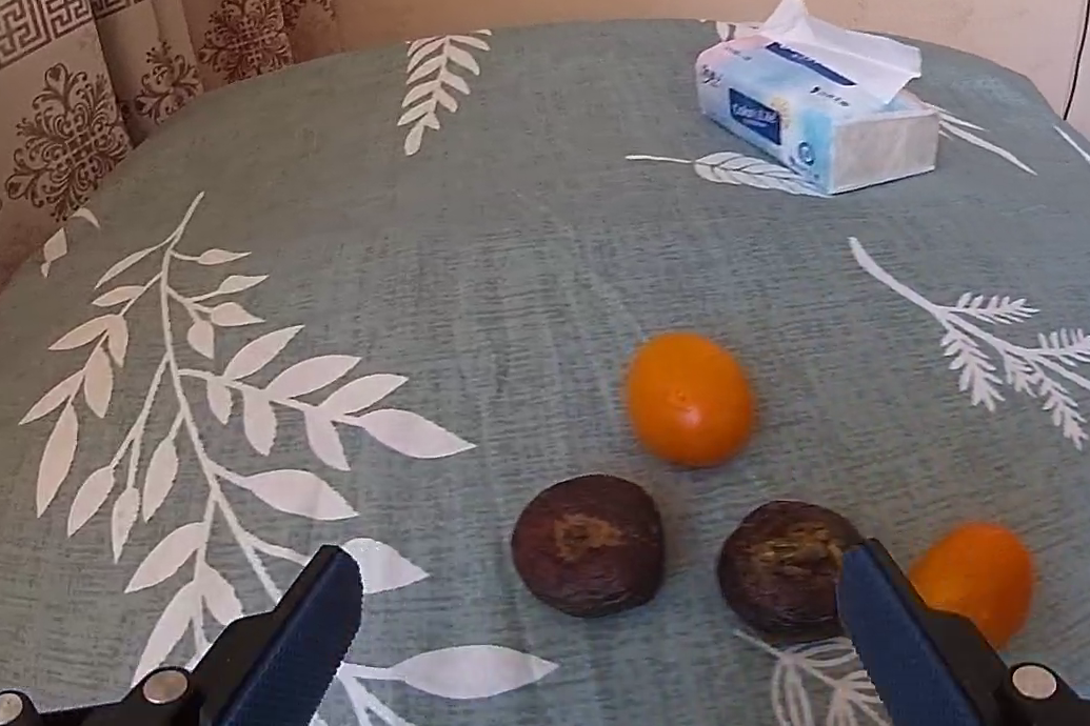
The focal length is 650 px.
### Where would the tissue box at pixel (843,139) land, bottom or top, once the image is given a quarter-turn counterclockwise?
Top.

### If this photo were printed mirror-reversed across a two-page spread, which page would the tissue box at pixel (843,139) be on, right or left?
Left.

